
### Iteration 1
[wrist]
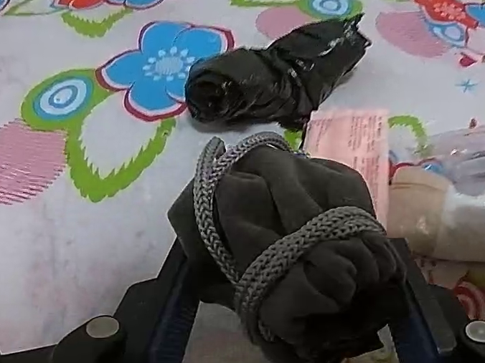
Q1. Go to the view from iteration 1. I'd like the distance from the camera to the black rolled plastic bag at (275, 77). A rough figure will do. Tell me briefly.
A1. Approximately 20 cm.


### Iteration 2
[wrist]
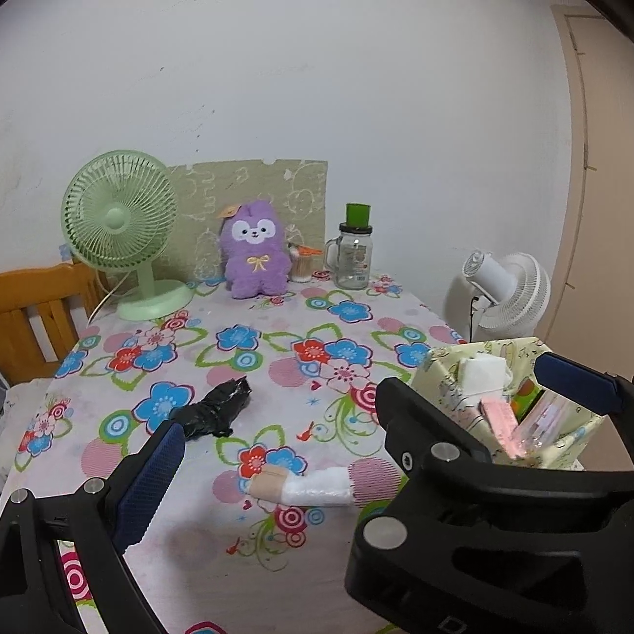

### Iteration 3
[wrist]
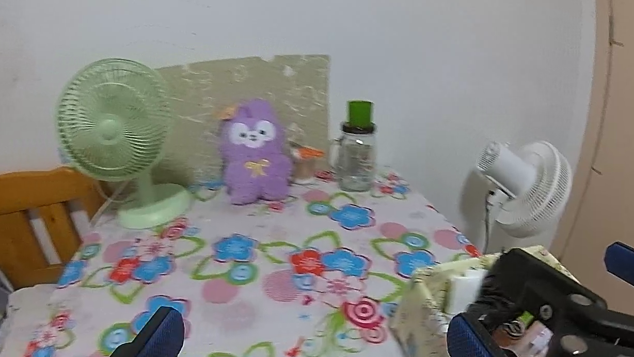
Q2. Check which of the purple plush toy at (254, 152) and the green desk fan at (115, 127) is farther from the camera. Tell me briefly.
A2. The purple plush toy, by depth.

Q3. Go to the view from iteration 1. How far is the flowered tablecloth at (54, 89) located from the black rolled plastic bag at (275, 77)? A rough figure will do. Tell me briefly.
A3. About 14 cm apart.

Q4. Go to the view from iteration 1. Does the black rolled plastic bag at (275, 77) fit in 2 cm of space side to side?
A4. nope

